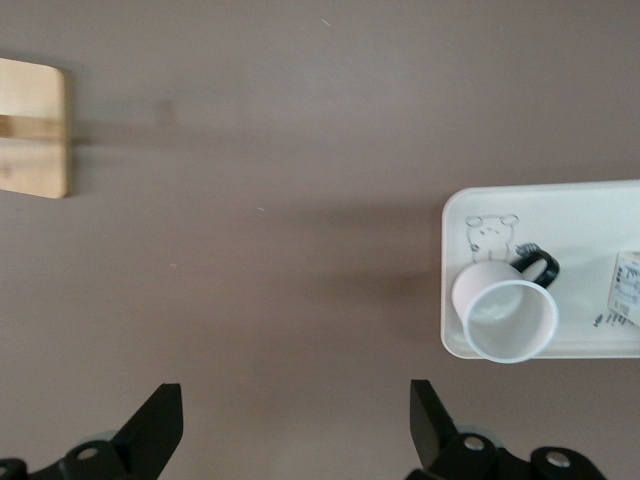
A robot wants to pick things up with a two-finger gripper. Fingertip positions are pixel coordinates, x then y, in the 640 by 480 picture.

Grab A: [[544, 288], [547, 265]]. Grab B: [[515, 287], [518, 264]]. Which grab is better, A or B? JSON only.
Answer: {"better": "B", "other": "finger_hits_object"}

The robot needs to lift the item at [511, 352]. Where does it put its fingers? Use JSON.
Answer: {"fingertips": [[439, 298], [484, 313]]}

